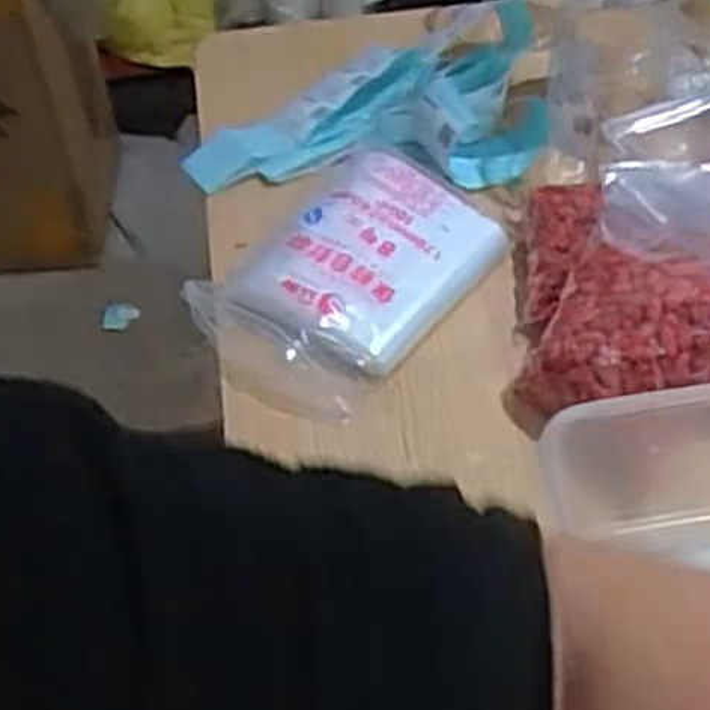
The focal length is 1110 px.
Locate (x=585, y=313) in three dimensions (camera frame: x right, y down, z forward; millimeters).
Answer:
(161, -29, 770)

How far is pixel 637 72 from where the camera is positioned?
3.129 feet

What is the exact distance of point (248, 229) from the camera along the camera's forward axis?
3.360 ft

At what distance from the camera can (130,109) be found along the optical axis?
277.3 centimetres

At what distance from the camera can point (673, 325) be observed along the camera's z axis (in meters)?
0.727

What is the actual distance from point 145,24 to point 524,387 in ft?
6.669

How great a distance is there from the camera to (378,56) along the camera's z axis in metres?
1.076

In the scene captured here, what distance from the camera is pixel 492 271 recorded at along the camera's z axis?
91.6cm

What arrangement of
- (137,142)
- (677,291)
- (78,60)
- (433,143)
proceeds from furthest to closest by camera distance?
(137,142), (78,60), (433,143), (677,291)

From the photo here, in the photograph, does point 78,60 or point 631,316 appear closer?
point 631,316

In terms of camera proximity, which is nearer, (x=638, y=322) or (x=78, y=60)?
(x=638, y=322)

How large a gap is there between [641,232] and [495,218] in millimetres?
165

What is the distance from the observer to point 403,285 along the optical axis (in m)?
0.883

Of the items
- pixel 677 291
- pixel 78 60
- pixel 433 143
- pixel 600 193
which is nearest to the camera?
pixel 677 291

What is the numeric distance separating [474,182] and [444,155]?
0.251ft

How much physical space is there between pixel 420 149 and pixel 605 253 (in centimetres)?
26.6

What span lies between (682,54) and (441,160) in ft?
0.748

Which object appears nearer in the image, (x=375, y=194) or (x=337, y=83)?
(x=375, y=194)

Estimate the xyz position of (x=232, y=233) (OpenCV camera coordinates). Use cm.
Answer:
(-11.1, -11.0, 103.0)

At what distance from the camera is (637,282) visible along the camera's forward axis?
0.765m

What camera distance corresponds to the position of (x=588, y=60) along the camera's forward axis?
3.252 feet

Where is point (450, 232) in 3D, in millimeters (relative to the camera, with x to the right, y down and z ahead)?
(80, -103, 934)

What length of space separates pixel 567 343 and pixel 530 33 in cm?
50.8
